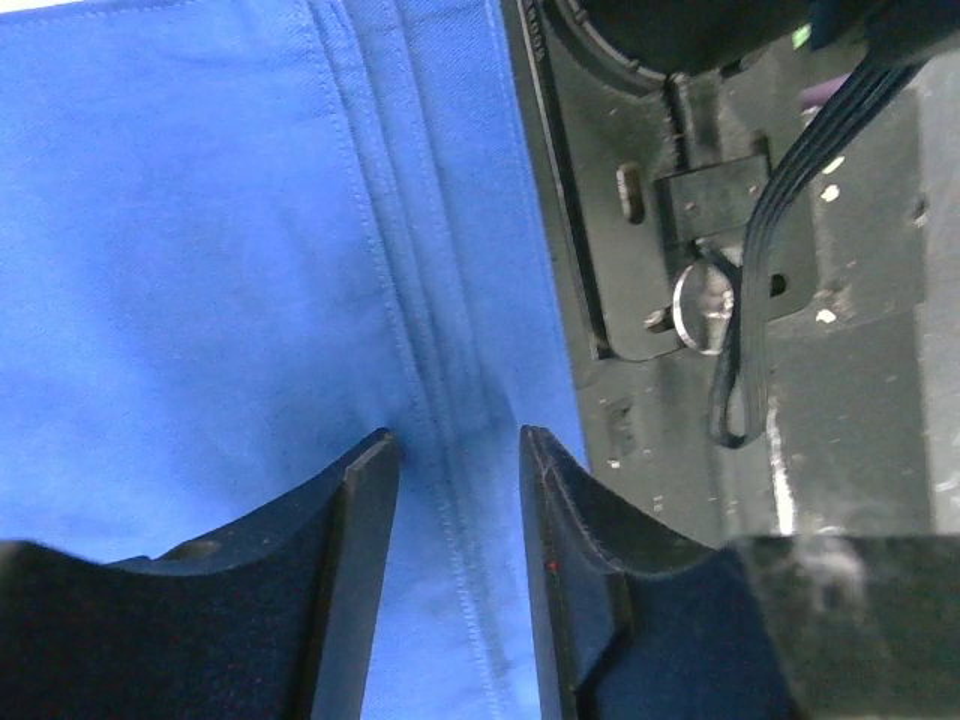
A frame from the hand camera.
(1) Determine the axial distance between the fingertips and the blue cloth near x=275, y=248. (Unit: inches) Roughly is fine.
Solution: Still 1 in.
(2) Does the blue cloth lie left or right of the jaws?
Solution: It's left for the blue cloth.
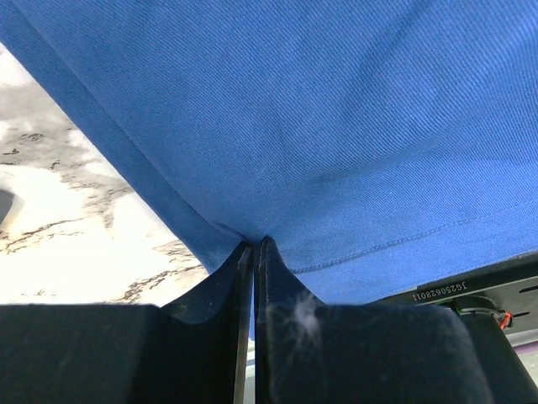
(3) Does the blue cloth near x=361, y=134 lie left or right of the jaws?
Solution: It's right for the blue cloth.
